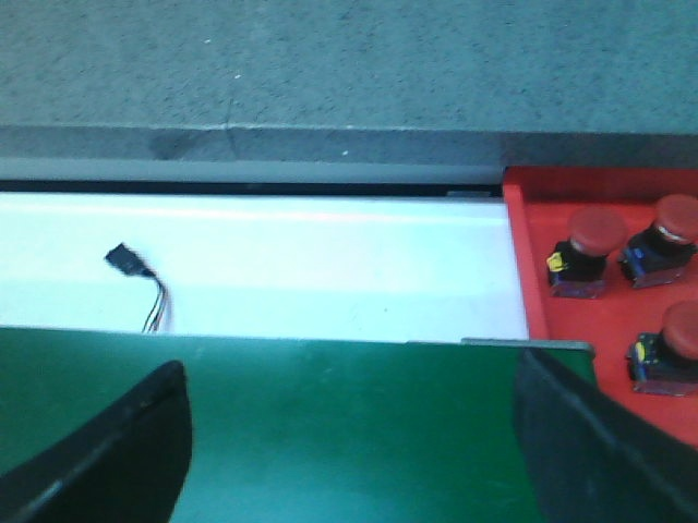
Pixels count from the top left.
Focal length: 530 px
the red tray @ (611,328) side relative to gripper (left/right) ... right
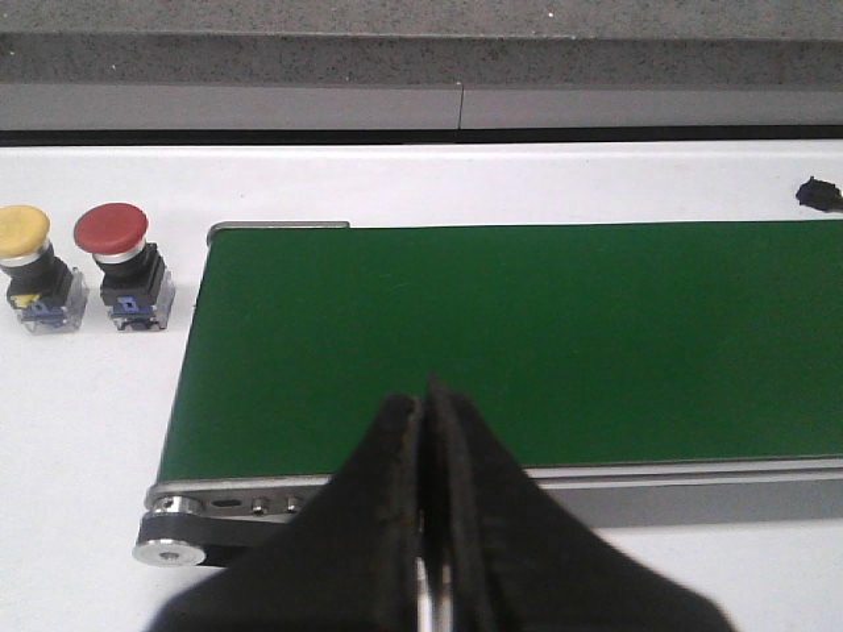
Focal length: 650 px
the green conveyor belt @ (527,342) side relative to gripper (left/right) ... right
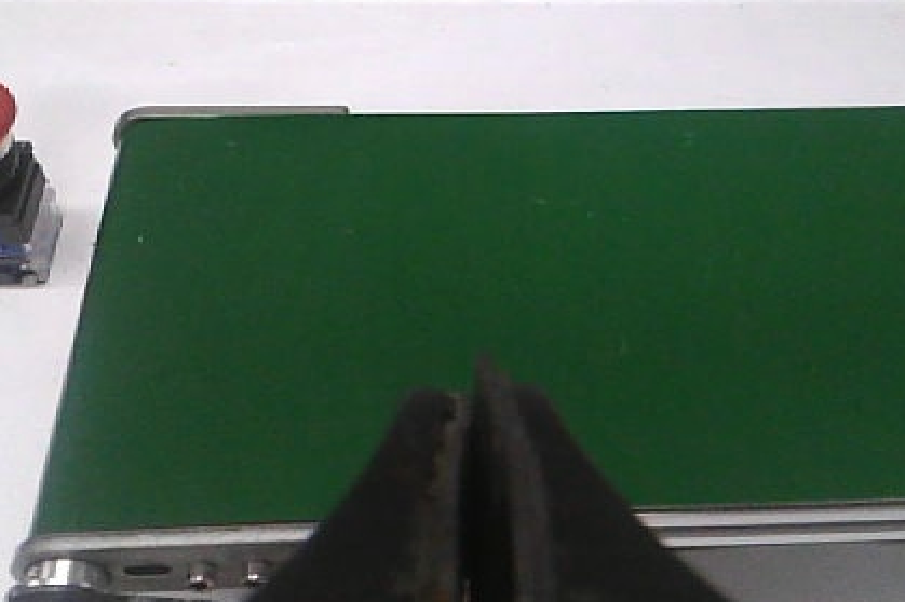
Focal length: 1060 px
the green belt @ (642,303) side relative to gripper (left/right) ... right
